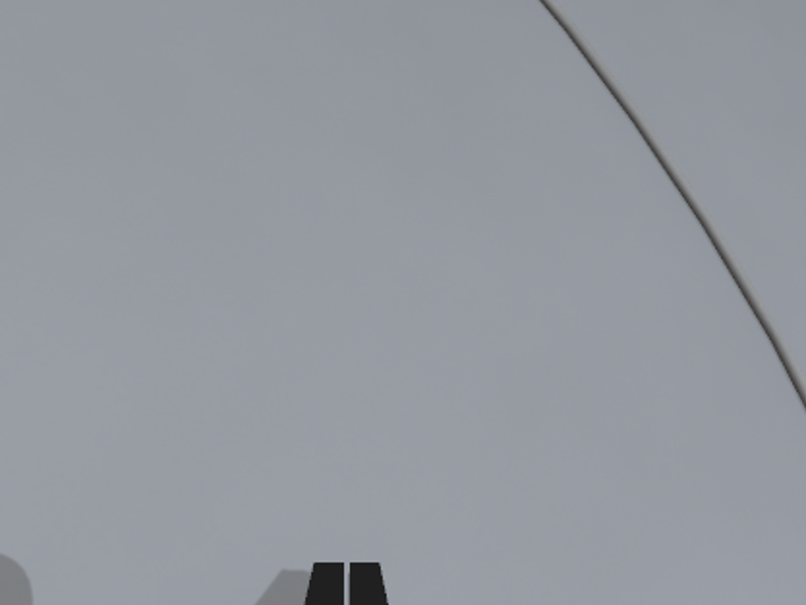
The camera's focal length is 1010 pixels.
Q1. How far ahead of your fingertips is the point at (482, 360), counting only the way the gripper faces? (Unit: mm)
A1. About 56 mm.

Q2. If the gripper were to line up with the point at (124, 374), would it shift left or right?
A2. Left.

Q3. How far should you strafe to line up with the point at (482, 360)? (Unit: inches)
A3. 1.0 in right.

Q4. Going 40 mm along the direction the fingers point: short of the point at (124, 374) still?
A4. No.

